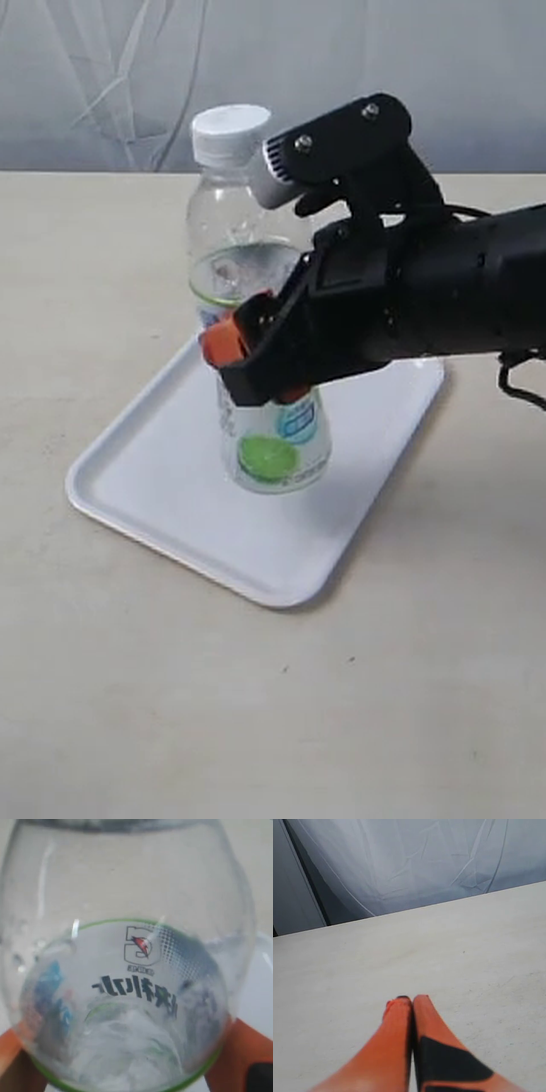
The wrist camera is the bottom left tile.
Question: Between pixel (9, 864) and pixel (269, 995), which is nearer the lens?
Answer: pixel (269, 995)

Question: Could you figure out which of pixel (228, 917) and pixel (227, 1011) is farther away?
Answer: pixel (228, 917)

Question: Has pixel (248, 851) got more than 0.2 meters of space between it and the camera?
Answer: Yes.

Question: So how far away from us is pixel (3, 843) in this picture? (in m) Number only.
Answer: 0.461

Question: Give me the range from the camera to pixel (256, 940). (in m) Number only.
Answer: 0.320

